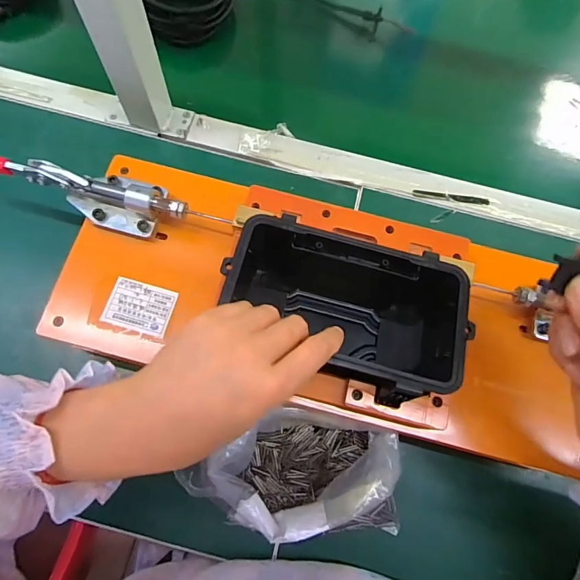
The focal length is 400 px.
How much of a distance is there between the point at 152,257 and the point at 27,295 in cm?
17.9

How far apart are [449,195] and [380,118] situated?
41.92 inches

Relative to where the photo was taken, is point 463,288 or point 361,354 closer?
point 463,288

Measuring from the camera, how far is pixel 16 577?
0.894ft

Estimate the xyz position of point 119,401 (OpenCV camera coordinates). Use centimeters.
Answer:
(-9.6, 6.3, 22.7)

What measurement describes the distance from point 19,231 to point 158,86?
0.731 ft

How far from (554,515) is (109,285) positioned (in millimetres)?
445

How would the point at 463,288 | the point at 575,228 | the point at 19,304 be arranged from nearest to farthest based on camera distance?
the point at 463,288 → the point at 19,304 → the point at 575,228

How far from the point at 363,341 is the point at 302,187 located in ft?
0.679

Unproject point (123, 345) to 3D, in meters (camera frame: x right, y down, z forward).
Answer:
(-0.134, 0.045, 0.325)

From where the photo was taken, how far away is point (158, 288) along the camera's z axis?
1.137ft

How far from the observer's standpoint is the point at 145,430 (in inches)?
8.59

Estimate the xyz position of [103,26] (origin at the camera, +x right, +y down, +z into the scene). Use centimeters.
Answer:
(-16.3, -23.1, 35.2)

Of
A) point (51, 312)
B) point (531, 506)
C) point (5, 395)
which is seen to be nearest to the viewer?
point (5, 395)

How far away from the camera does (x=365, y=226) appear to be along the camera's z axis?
34.6 centimetres

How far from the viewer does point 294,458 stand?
1.248 feet

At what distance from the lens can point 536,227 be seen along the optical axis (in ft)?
1.522

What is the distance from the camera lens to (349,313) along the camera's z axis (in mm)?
365

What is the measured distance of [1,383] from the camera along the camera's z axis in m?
0.263

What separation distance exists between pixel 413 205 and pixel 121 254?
1.043 feet

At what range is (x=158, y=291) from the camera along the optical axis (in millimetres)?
346

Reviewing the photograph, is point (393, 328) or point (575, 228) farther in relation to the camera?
point (575, 228)

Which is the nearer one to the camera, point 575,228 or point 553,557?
point 553,557
